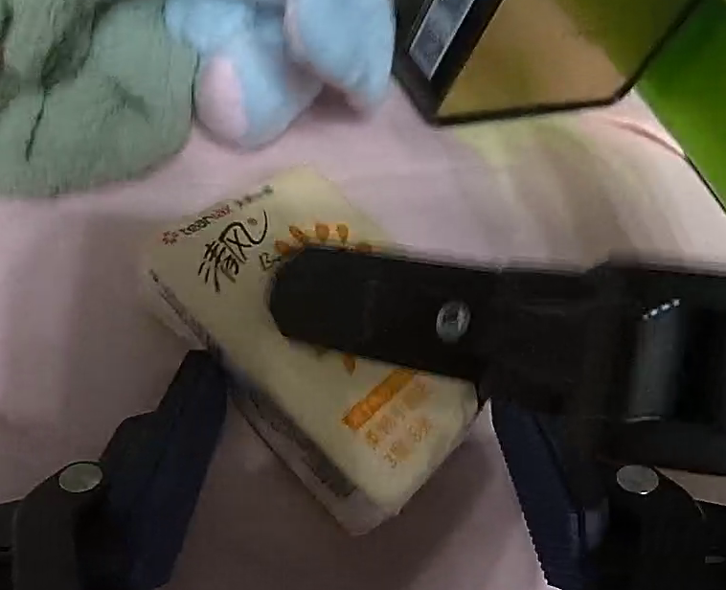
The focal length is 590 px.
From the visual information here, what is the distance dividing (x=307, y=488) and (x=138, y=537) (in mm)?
56

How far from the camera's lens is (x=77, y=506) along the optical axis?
0.239ft

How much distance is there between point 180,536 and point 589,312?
0.070m

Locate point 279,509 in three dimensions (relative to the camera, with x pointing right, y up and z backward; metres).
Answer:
(-0.018, -0.046, -0.120)

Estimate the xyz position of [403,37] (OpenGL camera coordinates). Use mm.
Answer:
(14, 89, -192)

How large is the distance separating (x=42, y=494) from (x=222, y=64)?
0.373 ft

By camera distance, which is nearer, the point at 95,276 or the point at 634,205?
the point at 95,276

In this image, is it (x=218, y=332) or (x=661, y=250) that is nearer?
(x=218, y=332)

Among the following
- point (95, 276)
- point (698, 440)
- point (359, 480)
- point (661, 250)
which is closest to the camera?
point (698, 440)

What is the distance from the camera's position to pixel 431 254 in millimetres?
171

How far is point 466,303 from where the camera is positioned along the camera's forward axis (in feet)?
0.273

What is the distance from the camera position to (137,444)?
8.8 cm

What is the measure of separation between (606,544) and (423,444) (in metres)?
0.042

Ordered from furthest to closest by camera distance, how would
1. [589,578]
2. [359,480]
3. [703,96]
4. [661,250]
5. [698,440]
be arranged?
[703,96]
[661,250]
[359,480]
[589,578]
[698,440]

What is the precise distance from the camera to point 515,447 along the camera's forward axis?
99 millimetres

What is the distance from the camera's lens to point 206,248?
0.384 ft

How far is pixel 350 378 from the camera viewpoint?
110 millimetres

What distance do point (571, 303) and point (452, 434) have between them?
0.055 m

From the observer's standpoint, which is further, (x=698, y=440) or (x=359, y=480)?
(x=359, y=480)

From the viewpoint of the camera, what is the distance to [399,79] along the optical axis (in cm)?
20.2

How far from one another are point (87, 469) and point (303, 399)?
0.136 feet

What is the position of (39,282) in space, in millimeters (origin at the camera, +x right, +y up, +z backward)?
(-76, 1, -125)

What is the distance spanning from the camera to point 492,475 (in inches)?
5.61
